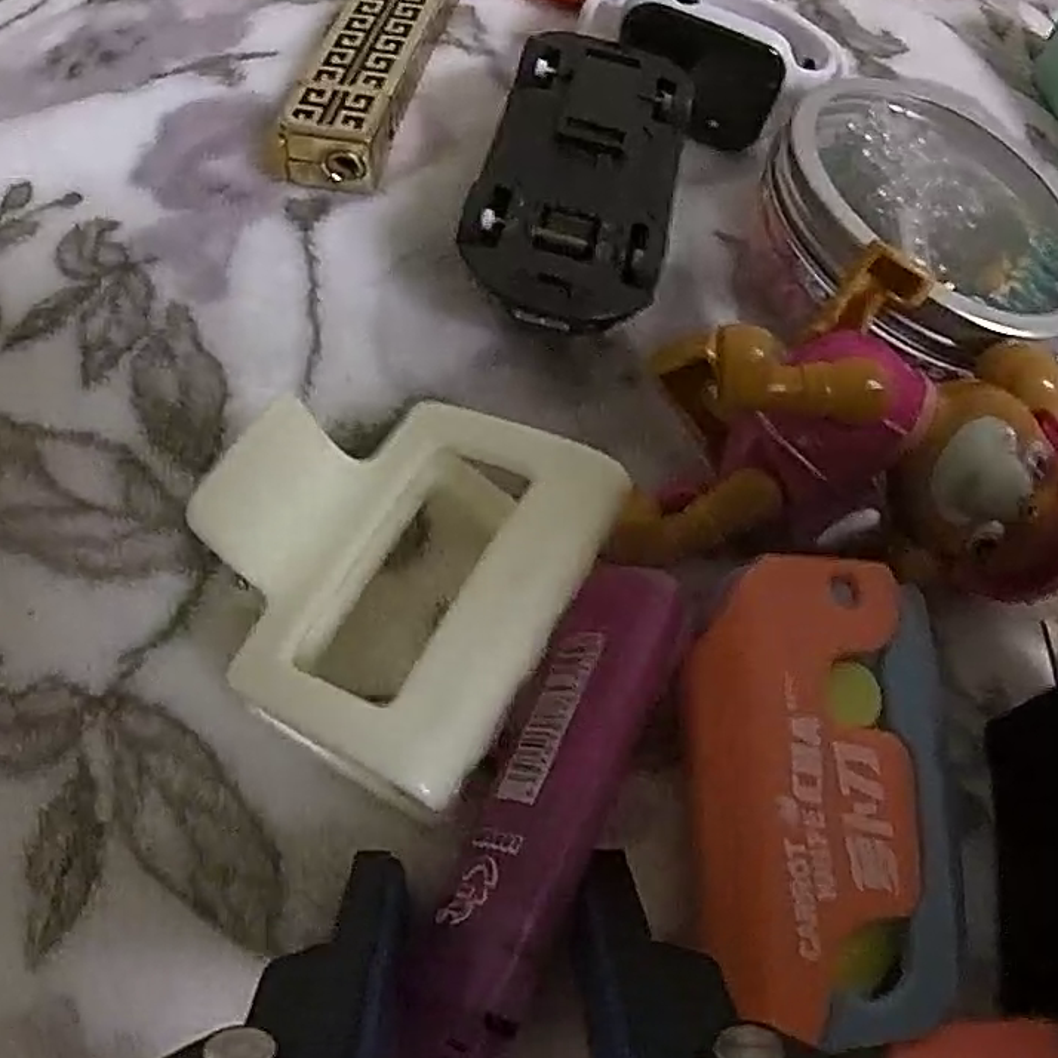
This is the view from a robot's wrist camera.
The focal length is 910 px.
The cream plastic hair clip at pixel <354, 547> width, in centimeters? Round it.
5 centimetres
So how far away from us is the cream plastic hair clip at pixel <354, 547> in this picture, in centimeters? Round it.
12 centimetres
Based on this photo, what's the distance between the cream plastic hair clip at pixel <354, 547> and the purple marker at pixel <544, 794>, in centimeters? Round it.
4 centimetres
